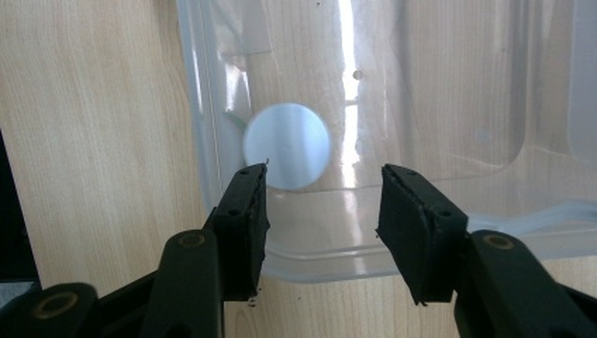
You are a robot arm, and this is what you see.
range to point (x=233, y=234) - 7.3cm.
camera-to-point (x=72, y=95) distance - 19.0cm.
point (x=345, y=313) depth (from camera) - 21.6cm.
